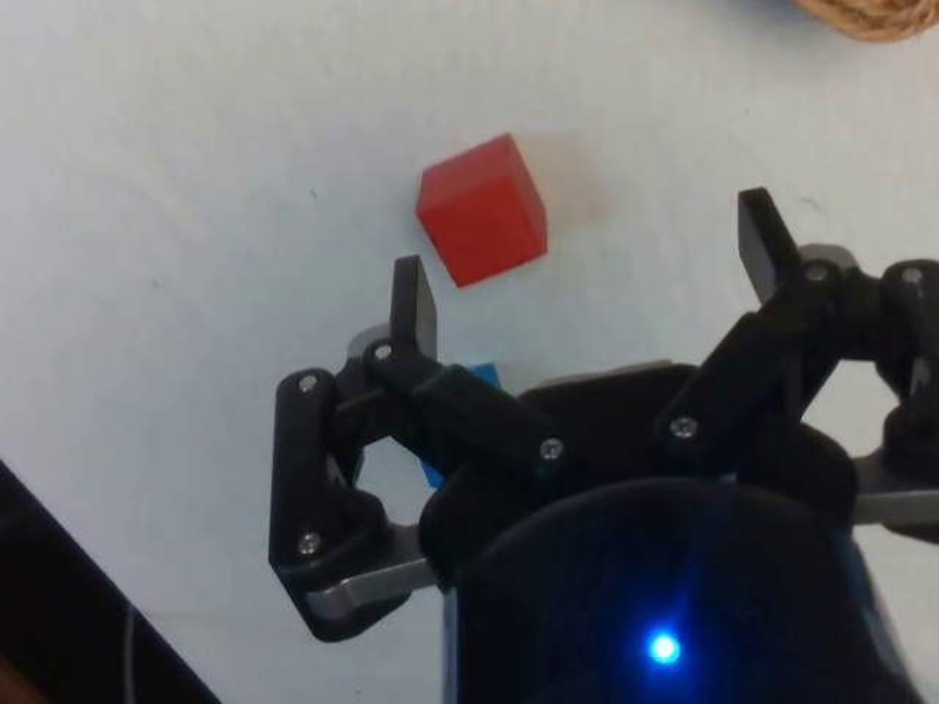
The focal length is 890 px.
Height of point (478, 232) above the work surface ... 5 centimeters
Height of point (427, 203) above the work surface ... 4 centimeters
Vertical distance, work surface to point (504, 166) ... 4 centimeters
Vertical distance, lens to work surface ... 43 centimeters
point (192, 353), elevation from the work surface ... 0 centimeters
